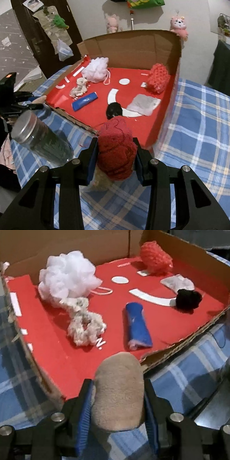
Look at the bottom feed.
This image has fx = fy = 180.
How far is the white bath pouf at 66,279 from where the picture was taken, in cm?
23.0 cm
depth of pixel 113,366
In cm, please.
11.3 cm
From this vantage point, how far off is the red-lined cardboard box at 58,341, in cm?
19.9 cm
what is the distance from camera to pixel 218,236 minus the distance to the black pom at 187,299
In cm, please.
70.6 cm
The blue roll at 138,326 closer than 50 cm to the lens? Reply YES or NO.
YES
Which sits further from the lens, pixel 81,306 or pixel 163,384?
pixel 81,306
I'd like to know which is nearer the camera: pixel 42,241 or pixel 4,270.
pixel 4,270
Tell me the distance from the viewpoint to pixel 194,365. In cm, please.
20.2 cm
